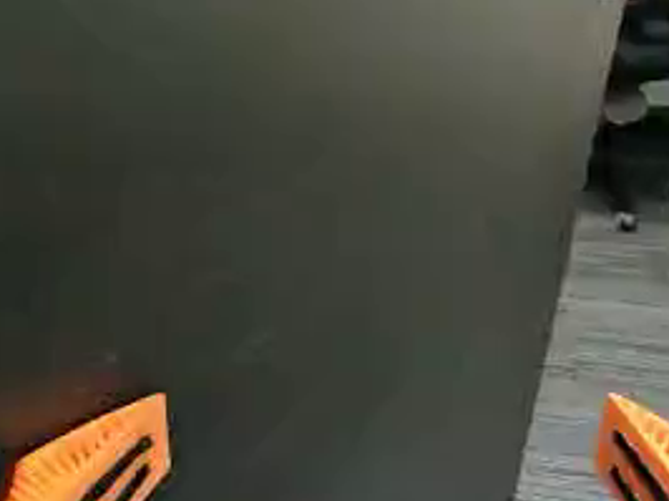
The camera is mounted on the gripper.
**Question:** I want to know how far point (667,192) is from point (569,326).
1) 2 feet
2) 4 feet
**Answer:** 2) 4 feet

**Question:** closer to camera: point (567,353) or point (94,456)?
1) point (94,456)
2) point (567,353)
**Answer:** 1) point (94,456)

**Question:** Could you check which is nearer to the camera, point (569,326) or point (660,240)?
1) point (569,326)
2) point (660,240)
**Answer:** 1) point (569,326)

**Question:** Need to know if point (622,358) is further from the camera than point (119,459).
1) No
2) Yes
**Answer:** 2) Yes

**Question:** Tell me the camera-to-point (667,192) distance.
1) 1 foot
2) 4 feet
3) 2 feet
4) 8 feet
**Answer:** 4) 8 feet

